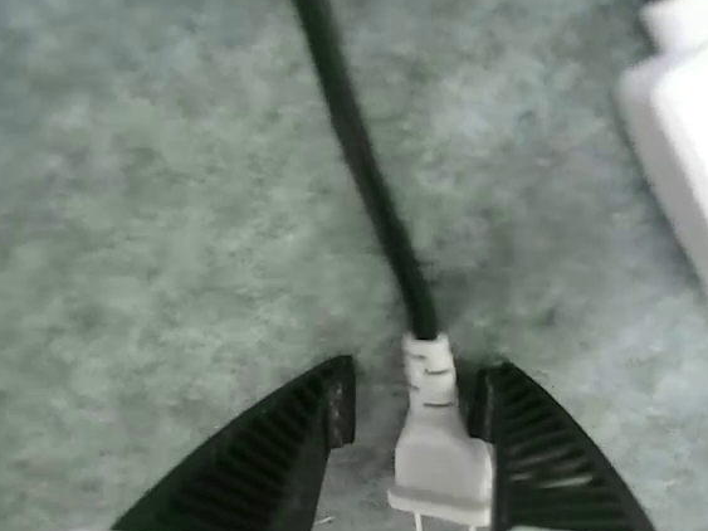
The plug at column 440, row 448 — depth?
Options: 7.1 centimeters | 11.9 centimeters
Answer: 11.9 centimeters
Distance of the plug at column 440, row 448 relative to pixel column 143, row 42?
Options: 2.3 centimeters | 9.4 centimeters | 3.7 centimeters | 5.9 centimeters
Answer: 9.4 centimeters
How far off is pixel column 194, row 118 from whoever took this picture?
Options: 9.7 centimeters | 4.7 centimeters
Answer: 9.7 centimeters
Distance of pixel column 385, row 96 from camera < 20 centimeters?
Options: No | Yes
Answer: Yes
